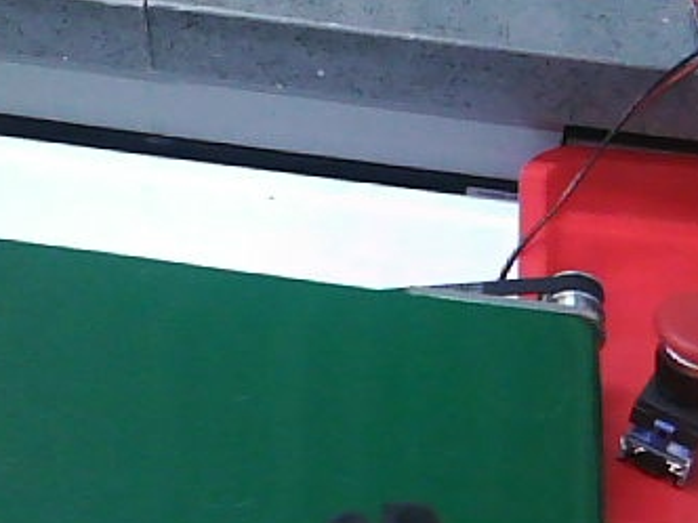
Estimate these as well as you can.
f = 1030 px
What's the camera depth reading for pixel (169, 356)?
0.379 meters.

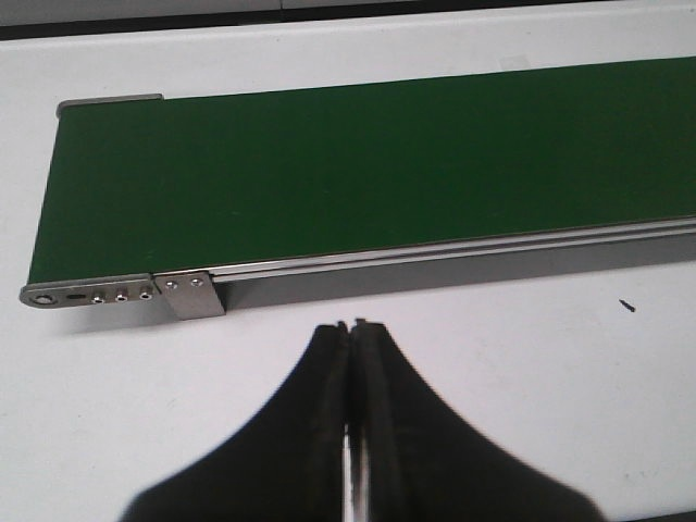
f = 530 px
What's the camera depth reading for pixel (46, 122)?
0.489 meters.

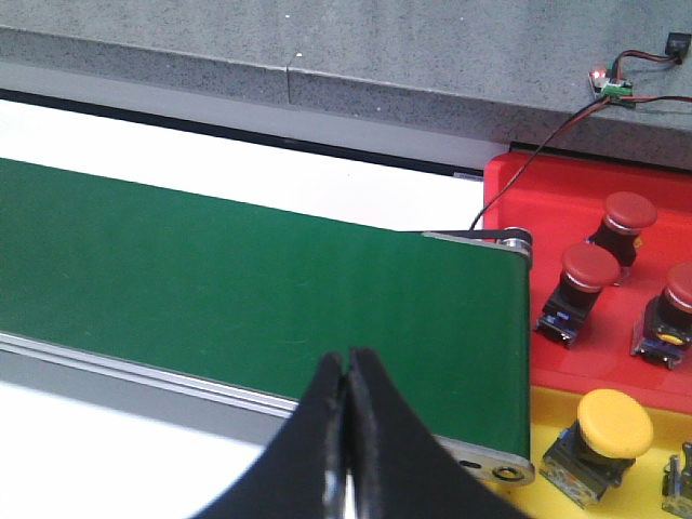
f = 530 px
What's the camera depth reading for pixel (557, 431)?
0.356 meters.

